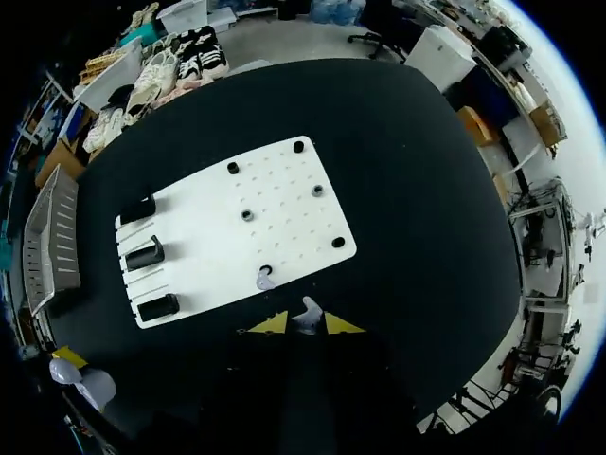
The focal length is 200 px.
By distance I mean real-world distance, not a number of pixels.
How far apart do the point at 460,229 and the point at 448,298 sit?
0.356ft

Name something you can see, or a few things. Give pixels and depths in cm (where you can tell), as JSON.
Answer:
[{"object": "board", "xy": [285, 190], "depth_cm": 21.7}, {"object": "pale earbud", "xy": [308, 311]}]

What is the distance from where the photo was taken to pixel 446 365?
219 mm

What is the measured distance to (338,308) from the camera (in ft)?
0.703

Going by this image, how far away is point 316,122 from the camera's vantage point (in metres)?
0.243

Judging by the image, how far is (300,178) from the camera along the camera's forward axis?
22.1cm

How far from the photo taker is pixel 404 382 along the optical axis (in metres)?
0.210

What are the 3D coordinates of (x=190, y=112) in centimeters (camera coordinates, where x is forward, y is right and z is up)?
(22.8, -18.2, 19.7)

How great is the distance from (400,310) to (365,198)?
0.148 meters

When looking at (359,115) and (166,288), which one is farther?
(359,115)

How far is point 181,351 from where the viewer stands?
186mm

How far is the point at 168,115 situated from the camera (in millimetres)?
224

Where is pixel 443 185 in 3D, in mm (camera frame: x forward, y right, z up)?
(254, 215, 83)

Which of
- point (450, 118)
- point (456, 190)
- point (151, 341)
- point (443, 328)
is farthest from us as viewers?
point (450, 118)

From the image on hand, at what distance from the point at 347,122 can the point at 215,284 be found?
0.271 m

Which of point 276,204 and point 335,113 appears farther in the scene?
point 335,113

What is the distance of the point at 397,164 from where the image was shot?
248 millimetres

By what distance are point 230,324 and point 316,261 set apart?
4.79 inches
